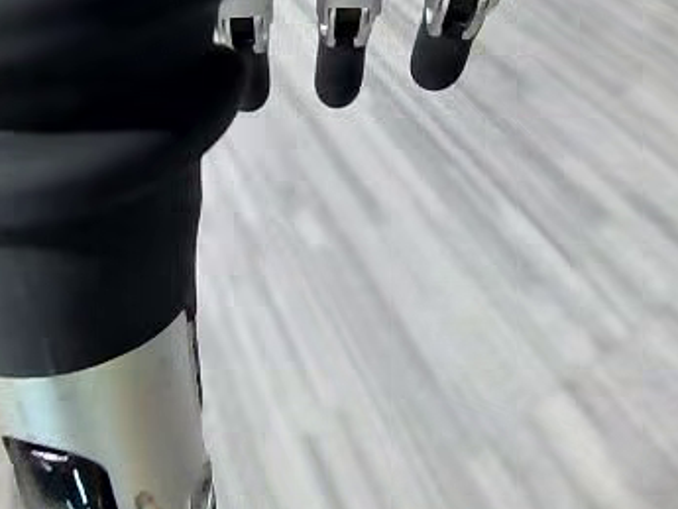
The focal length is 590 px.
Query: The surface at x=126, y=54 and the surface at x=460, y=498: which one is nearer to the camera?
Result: The surface at x=126, y=54
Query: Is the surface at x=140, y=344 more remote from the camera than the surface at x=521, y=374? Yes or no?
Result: No
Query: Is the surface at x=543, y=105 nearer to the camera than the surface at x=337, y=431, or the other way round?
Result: The surface at x=543, y=105
